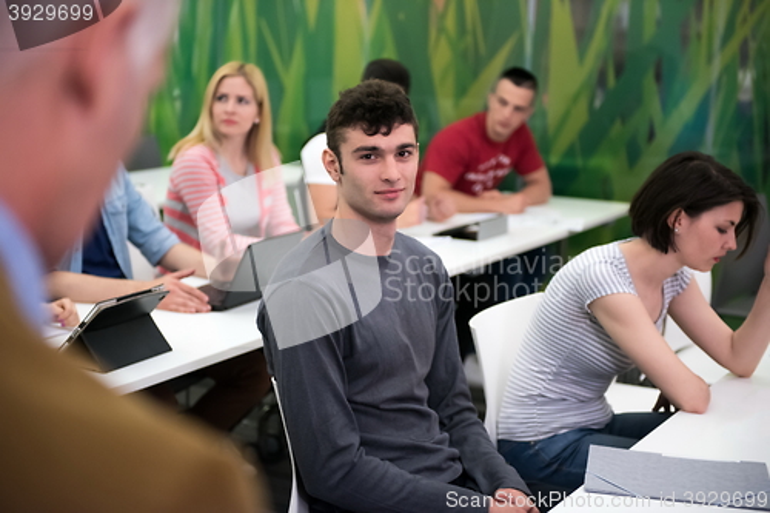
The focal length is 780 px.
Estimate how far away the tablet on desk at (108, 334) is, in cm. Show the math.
Edges: (60, 348), (168, 291)
Physical size ≈ 28.1 cm
Size in pixels = sqrt((168 - 60)^2 + (348 - 291)^2) = 122 px
Depth = focal length * physical size / size in pixels = 780 * 28.1 / 122 = 179.7 cm
